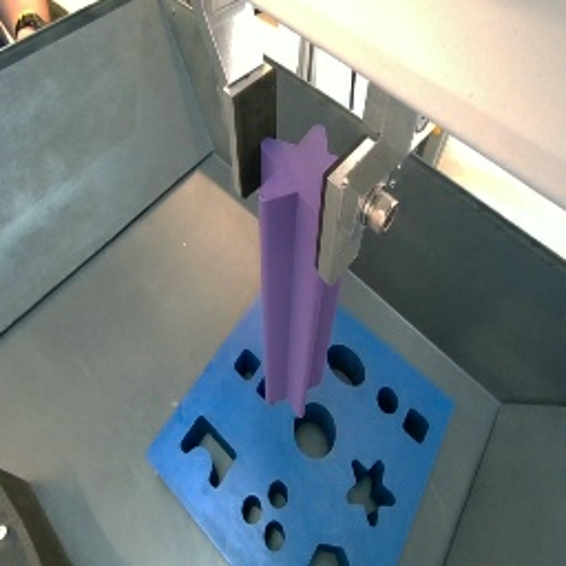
Question: farther from camera: point x=390, y=45 or point x=133, y=372? Format: JSON
Answer: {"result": "point x=133, y=372"}

Question: Quick check: how far is point x=184, y=425 from point x=472, y=286 in cm? Format: JSON
Answer: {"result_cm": 33.3}

Question: How far away does point x=472, y=286 sit from the point where this was shot in cm? Format: JSON
Answer: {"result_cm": 38.6}

